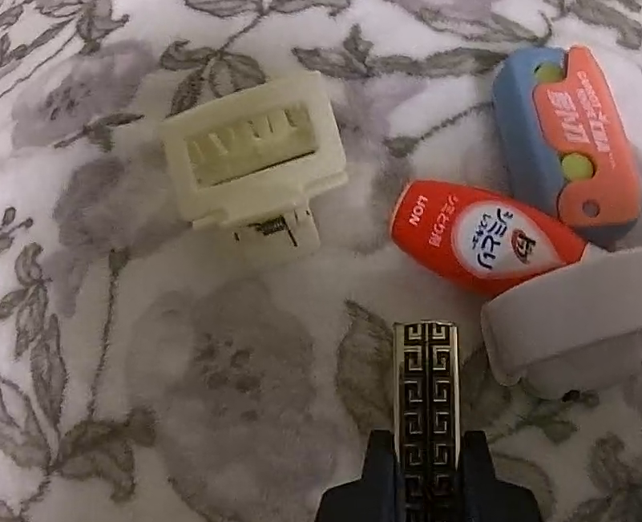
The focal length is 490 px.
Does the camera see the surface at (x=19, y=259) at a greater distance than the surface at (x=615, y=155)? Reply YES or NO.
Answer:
YES
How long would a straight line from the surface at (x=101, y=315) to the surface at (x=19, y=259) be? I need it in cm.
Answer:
About 5.1 cm
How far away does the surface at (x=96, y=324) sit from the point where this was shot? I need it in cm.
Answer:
About 15.4 cm
